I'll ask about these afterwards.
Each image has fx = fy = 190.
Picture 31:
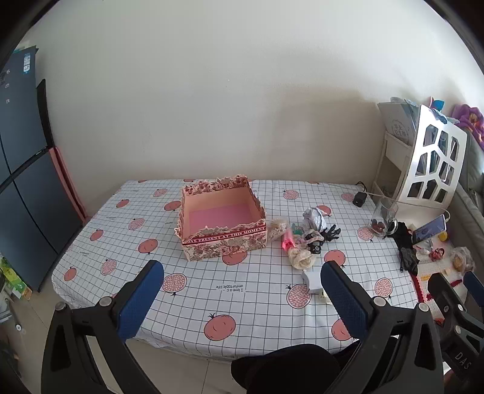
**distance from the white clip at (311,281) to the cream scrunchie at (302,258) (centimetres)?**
6.8 centimeters

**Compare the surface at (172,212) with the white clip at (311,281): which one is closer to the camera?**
The white clip at (311,281)

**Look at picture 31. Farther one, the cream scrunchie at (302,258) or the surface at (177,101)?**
The surface at (177,101)

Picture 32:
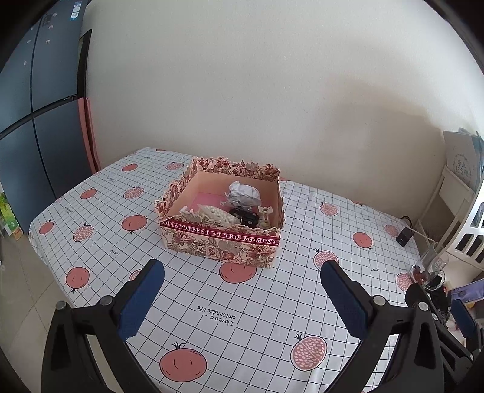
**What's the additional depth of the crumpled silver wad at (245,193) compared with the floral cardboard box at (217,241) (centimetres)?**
11.6 centimeters

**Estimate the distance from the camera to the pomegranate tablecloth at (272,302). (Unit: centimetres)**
30.7 centimeters

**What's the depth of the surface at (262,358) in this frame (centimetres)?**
22.2 centimeters

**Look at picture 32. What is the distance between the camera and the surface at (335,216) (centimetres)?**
52.6 centimeters

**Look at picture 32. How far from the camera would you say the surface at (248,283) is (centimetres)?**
33.9 centimeters

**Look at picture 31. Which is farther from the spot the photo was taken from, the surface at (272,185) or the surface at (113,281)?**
The surface at (272,185)

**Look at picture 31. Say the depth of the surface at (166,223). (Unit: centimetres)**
64.0 centimeters

